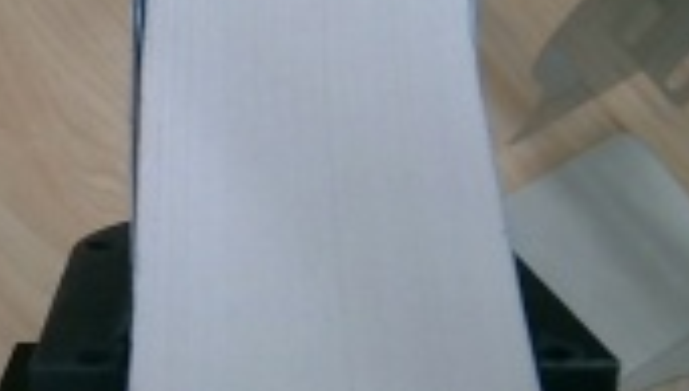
Prompt: Locate a book and estimate the distance from the camera (millimetres).
Response: (324, 147), 82 mm

